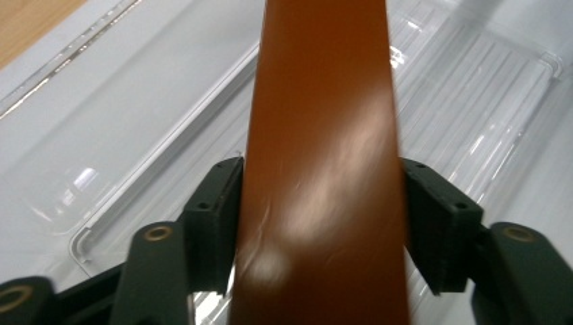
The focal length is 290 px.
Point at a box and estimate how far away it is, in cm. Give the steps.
Position in the image: (325, 136)
Opposite edges: (246, 162), (400, 162)
Apparent span = 400 - 246 = 154 px
Real span ≈ 4.4 cm
Distance from the camera = focal length · real span / apparent span = 290 · 4.4 / 154 = 8.3 cm
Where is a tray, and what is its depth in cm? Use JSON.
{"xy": [135, 127], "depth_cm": 17.1}
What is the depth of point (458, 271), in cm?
7.3
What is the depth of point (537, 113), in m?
0.162
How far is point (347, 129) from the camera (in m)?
0.087
